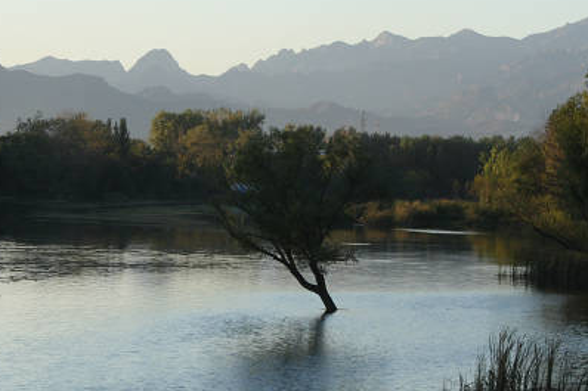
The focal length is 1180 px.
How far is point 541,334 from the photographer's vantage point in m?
54.4

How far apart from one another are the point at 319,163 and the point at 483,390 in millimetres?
22666

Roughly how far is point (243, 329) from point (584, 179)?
3343 centimetres

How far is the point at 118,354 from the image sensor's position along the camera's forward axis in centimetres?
4731

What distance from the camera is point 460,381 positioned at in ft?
136

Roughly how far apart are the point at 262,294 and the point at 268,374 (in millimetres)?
28133

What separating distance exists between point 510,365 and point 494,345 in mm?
7807

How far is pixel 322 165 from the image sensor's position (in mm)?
59833

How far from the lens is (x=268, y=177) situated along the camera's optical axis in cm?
5863

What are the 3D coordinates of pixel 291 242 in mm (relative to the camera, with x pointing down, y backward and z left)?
(2390, -59349, 116)

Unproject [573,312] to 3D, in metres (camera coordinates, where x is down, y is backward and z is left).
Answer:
(6.35, -64.18, -15.20)

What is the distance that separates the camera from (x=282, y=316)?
201ft

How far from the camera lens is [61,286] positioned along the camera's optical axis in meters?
71.7

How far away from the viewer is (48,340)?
5066cm

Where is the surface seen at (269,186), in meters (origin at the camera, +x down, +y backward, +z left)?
(-0.43, -58.61, 1.22)

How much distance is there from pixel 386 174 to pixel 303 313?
28.4 ft

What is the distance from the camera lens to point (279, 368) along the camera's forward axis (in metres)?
44.9

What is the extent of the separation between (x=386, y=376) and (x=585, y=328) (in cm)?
1739
